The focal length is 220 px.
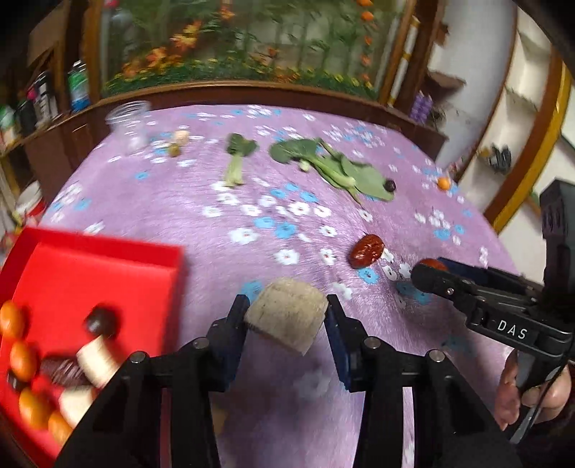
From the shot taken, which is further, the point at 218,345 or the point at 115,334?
the point at 115,334

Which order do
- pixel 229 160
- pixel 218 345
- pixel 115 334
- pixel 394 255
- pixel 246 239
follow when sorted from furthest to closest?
1. pixel 229 160
2. pixel 394 255
3. pixel 246 239
4. pixel 115 334
5. pixel 218 345

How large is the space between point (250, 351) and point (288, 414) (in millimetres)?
56

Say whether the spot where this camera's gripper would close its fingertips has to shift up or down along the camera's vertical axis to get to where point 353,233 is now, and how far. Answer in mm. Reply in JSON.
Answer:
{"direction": "up", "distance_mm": 45}

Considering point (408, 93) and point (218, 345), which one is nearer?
point (218, 345)

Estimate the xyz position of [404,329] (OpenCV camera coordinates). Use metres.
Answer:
(0.111, 0.082, 0.176)

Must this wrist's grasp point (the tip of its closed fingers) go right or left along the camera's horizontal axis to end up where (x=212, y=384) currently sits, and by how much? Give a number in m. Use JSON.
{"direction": "left", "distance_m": 0.027}

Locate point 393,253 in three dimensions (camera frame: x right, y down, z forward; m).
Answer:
(0.126, 0.013, 0.240)

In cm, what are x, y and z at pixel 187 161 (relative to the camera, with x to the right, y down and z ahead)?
(-15.2, -12.3, 29.6)

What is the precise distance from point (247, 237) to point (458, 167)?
1.522m

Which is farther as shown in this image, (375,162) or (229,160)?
(375,162)

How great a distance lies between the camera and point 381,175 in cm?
37.3

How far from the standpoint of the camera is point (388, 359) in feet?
0.214

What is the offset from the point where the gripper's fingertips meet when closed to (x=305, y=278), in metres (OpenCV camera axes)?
(0.017, -0.002, 0.067)

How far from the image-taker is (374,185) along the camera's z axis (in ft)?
1.102

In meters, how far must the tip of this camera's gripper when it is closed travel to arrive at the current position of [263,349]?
0.052

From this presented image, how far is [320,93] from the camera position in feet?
3.421

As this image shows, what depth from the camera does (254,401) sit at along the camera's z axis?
12.3 cm

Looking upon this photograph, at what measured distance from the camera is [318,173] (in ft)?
1.063

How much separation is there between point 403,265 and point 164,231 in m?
0.268

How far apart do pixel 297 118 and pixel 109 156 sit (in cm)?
43.5

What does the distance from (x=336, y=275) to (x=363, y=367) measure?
14.0 centimetres

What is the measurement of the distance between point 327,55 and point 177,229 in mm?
1365

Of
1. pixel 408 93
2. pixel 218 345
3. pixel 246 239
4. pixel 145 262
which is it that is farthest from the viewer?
pixel 408 93

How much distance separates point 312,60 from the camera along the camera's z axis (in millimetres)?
961

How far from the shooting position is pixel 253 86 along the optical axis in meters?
0.948

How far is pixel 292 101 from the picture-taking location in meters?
1.060
